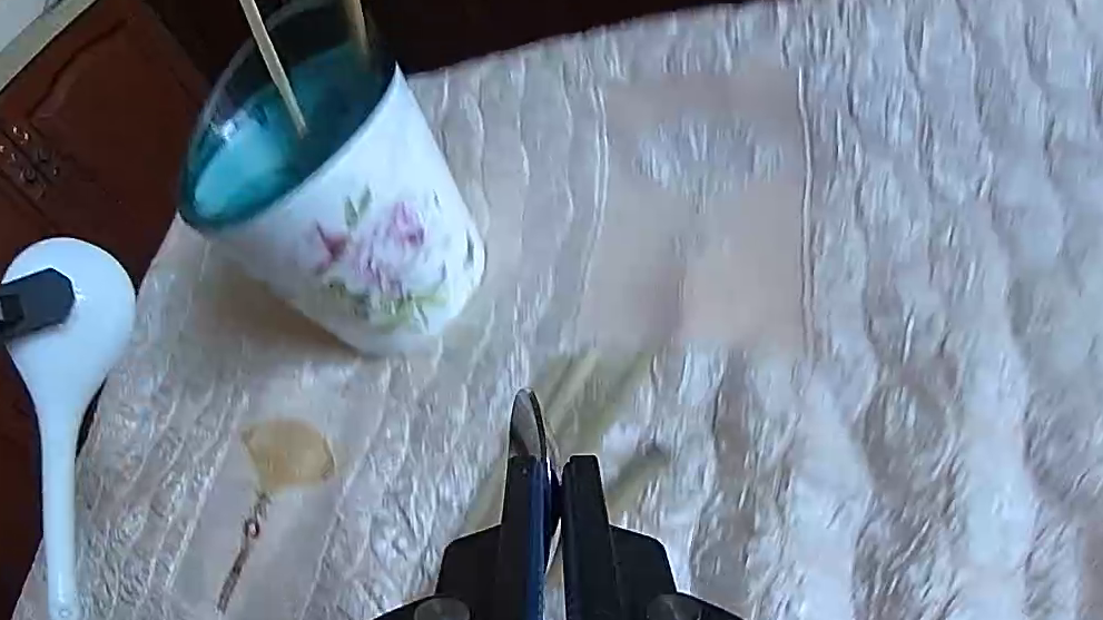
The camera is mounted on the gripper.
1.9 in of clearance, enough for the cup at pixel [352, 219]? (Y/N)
N
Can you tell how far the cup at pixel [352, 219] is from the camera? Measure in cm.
It's roughly 26.8 cm from the lens.
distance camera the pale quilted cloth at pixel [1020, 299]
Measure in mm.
Approximately 201 mm.
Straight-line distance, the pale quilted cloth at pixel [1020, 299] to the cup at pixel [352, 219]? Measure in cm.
My estimate is 25.7 cm.
